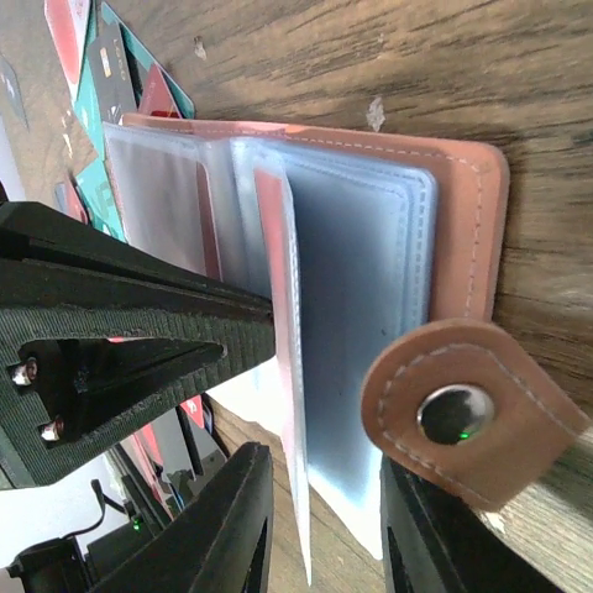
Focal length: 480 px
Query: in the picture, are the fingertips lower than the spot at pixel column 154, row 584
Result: no
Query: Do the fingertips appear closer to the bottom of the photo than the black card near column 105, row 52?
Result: yes
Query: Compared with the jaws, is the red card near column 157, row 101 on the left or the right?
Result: left
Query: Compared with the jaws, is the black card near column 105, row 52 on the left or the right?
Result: left
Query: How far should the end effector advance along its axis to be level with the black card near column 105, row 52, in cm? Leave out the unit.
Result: 15.5
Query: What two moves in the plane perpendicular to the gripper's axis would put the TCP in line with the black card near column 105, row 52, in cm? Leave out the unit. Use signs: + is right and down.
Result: (-9.4, -8.0)
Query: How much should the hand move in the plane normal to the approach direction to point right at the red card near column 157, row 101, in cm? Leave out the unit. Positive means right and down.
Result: (-6.1, -6.2)
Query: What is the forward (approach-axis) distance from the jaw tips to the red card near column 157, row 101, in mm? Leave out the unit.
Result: 112
